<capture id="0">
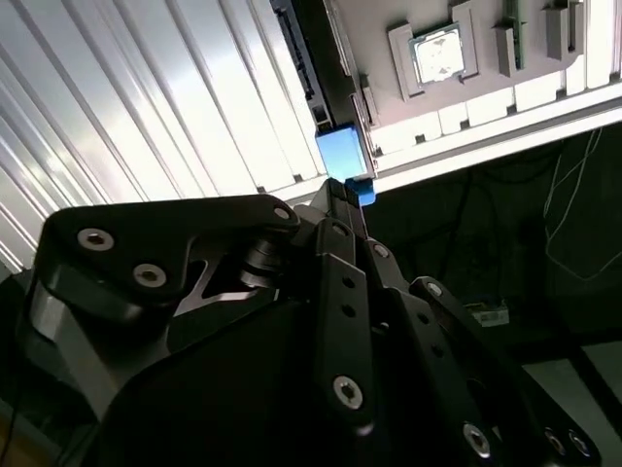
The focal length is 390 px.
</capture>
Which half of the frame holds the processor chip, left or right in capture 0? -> right
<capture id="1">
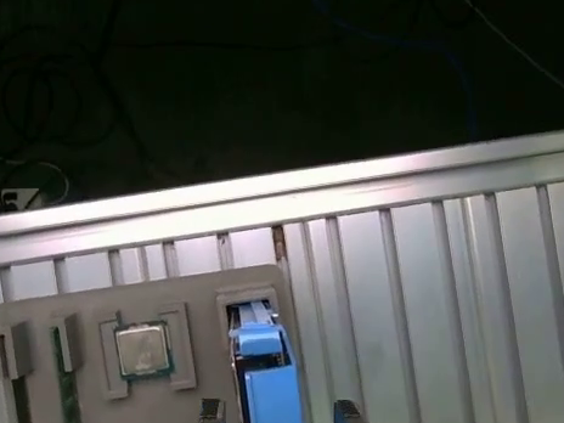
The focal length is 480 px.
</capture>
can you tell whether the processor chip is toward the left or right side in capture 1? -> left
